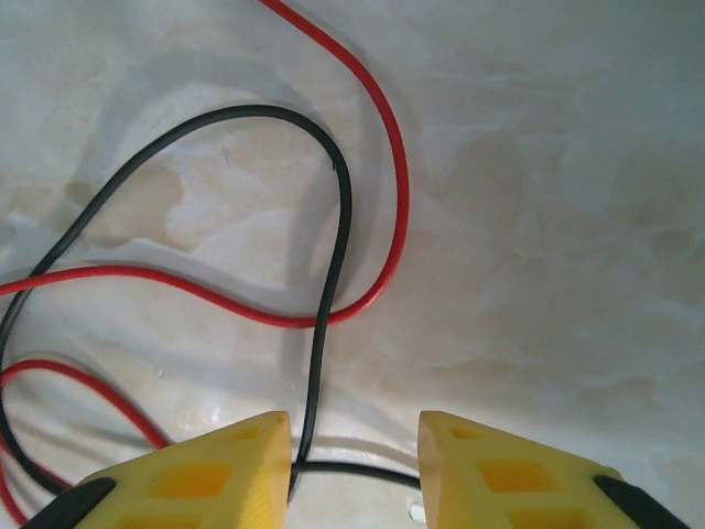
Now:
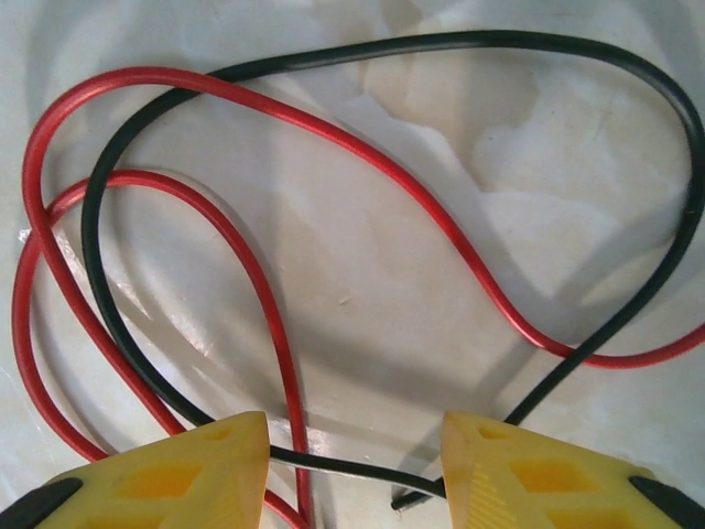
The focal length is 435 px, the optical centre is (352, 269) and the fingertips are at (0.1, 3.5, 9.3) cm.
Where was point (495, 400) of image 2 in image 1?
[301, 381]
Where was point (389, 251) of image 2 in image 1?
[163, 325]
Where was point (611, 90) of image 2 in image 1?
[217, 137]
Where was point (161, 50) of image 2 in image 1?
out of view
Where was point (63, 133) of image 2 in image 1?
out of view
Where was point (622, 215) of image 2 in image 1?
[286, 202]
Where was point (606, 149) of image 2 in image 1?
[241, 172]
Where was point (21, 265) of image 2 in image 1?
out of view
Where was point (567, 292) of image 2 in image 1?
[291, 276]
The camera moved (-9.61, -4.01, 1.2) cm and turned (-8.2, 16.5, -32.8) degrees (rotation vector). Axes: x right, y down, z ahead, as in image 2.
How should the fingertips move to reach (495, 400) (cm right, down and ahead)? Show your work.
Match in image 1: (301, 381)
Lens distortion: small
Without the rotation = (301, 381) rotated by (8.2, -16.5, 32.8) degrees = (134, 242)
Disparity in x = 134 - 495 = -361 px
Pixels from centre = 134 - 352 = -218 px
Depth = (focal length * move right - pixels from centre * move ahead) / disparity = (435 * (-9.61) - (-218) * 1.2) / (-361) = (-4180.35 - (-261.6)) / (-361) = -3918.75 / (-361) = 10.9 cm
Right of the camera = (x - centre x) * depth / focal length = (495 - 352) * 10.9 / 435 = 3.6 cm
Down from the camera = (y - centre y) * depth / focal length = (400 - 269) * 10.9 / 435 = 3.3 cm
From the fingertips = (right, down, depth) - fingertips = (3.6, 3.3, 10.9) - (0.1, 3.5, 9.3) = (3.5, -0.2, 1.6) cm
Between the fingers? maybe
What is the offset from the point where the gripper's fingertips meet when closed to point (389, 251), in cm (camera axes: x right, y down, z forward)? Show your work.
Match in image 1: (163, 325)
Lens distortion: small
Without the rotation = (163, 325) rotated by (8.2, -16.5, 32.8) degrees = (10, 96)
Disparity in x = 10 - 389 = -379 px
Pixels from centre = 10 - 352 = -342 px
Depth = (focal length * move right - pixels from centre * move ahead) / disparity = (435 * (-9.61) - (-342) * 1.2) / (-379) = (-4180.35 - (-410.4)) / (-379) = -3769.95 / (-379) = 9.9 cm
Right of the camera = (x - centre x) * depth / focal length = (389 - 352) * 9.9 / 435 = 0.8 cm
Down from the camera = (y - centre y) * depth / focal length = (251 - 269) * 9.9 / 435 = -0.4 cm
From the fingertips = (right, down, depth) - fingertips = (0.8, -0.4, 9.9) - (0.1, 3.5, 9.3) = (0.7, -3.9, 0.6) cm
Between the fingers? no
